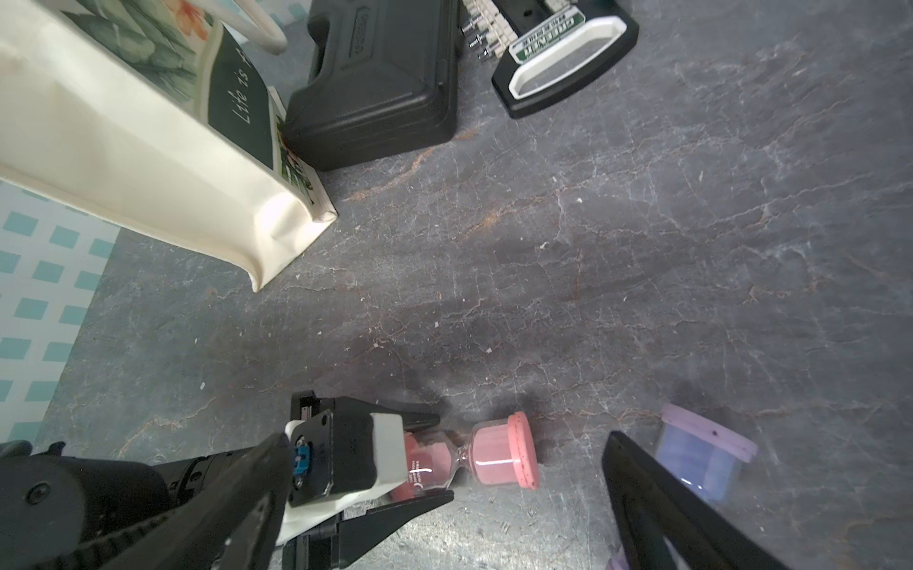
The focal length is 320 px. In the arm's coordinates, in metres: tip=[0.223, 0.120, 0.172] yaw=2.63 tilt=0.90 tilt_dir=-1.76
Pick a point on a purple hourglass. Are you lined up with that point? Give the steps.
Purple hourglass: pixel (702, 461)
Where the gripper would land if it went straight down: (522, 433)
Error right in the picture ≈ 0.094 m
Error up in the picture ≈ -0.010 m
Picture right, in the arm's axes = (cos(yaw), sin(yaw)) = (cos(2.63), sin(2.63)) = (-0.872, 0.490)
Picture up, in the arm's axes = (-sin(yaw), cos(yaw)) = (-0.490, -0.872)
Move = error right * picture right + error up * picture up = 0.094 * (-0.872, 0.490) + (-0.010) * (-0.490, -0.872) = (-0.077, 0.055) m
New position = tip + move = (0.223, 0.120) + (-0.077, 0.055) = (0.146, 0.175) m
Distance to move = sqrt((-0.077)^2 + 0.055^2) = 0.095 m
Lined up (within 0.02 m)? 0.095 >= 0.02, so no
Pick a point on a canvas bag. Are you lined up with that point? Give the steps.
Canvas bag: pixel (123, 147)
Where the gripper would land if it went straight down: (522, 433)
Error right in the picture ≈ -0.268 m
Error up in the picture ≈ 0.185 m
Picture right, in the arm's axes = (cos(yaw), sin(yaw)) = (cos(2.63), sin(2.63)) = (-0.872, 0.490)
Picture up, in the arm's axes = (-sin(yaw), cos(yaw)) = (-0.490, -0.872)
Move = error right * picture right + error up * picture up = -0.268 * (-0.872, 0.490) + 0.185 * (-0.490, -0.872) = (0.143, -0.293) m
New position = tip + move = (0.223, 0.120) + (0.143, -0.293) = (0.366, -0.173) m
Distance to move = sqrt(0.143^2 + (-0.293)^2) = 0.326 m
Lined up (within 0.02 m)? 0.326 >= 0.02, so no
